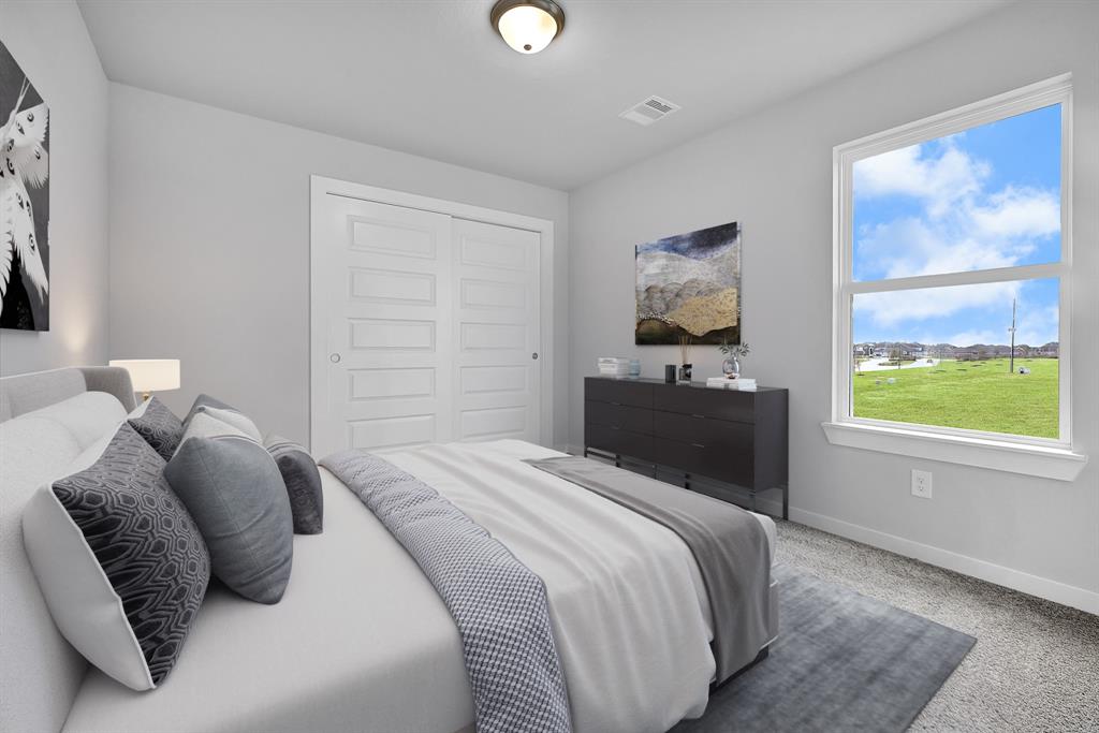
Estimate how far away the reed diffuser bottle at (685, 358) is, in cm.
380.3
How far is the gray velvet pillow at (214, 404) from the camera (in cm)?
202.7
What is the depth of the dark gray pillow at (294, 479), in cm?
142.6
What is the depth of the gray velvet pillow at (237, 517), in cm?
103.8
